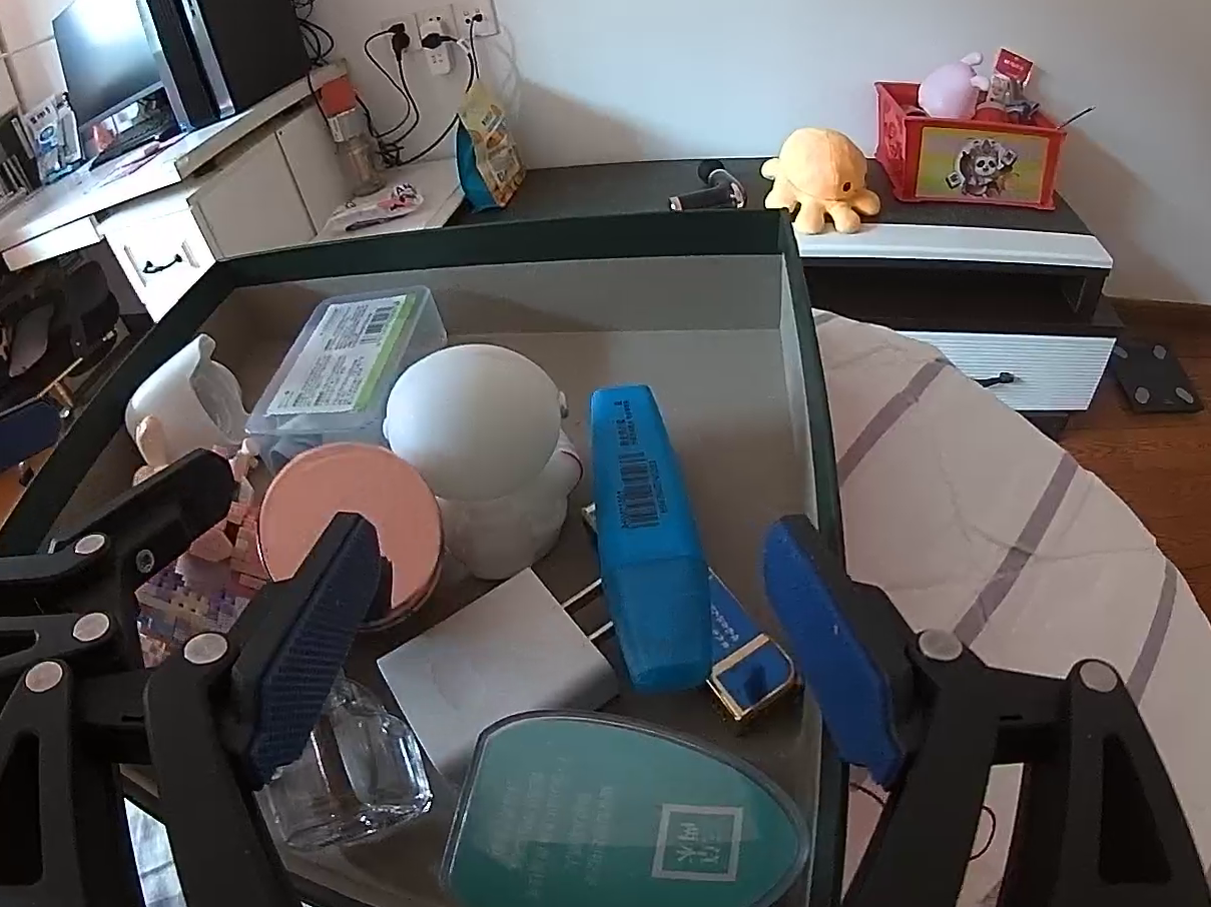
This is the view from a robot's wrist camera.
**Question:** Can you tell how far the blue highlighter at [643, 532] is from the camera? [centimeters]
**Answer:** 14.7 centimeters.

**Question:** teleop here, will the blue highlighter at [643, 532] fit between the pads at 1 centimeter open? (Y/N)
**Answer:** N.

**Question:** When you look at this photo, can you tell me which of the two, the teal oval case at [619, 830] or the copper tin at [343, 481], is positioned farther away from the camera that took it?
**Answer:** The copper tin.

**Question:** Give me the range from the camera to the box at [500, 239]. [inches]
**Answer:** 9.6 inches.

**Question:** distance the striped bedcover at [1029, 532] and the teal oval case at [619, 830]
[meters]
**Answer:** 0.149 meters.

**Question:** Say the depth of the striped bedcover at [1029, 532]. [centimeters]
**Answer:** 14.7 centimeters.

